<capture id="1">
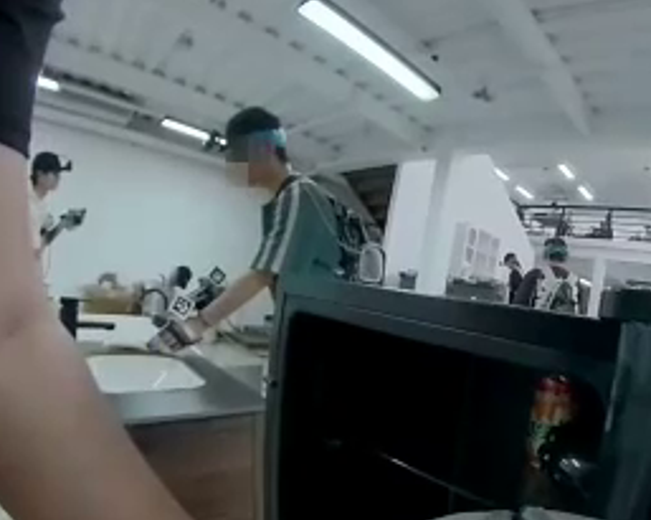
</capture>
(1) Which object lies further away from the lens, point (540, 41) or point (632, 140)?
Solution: point (632, 140)
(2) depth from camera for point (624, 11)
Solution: about 5.3 ft
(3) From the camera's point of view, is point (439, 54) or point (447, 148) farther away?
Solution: point (447, 148)
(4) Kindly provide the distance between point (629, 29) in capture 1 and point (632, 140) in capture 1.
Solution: about 4.0 ft
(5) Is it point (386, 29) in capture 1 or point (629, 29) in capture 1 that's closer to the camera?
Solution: point (629, 29) in capture 1
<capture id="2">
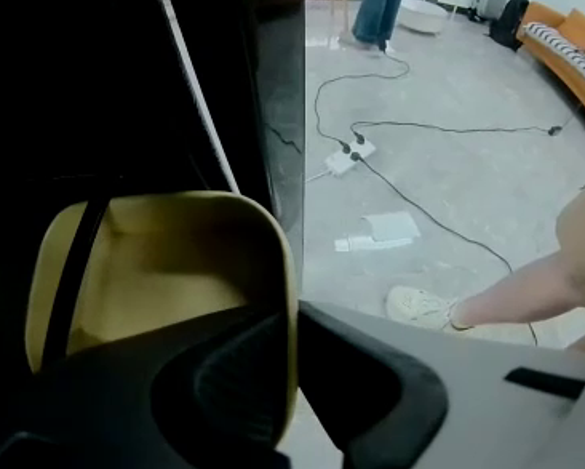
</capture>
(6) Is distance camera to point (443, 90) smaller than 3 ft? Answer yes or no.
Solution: no
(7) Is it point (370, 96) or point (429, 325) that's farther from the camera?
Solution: point (370, 96)
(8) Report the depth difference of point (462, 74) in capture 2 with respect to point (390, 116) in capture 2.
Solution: about 0.7 ft
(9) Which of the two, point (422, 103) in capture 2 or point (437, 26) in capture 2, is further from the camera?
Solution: point (437, 26) in capture 2
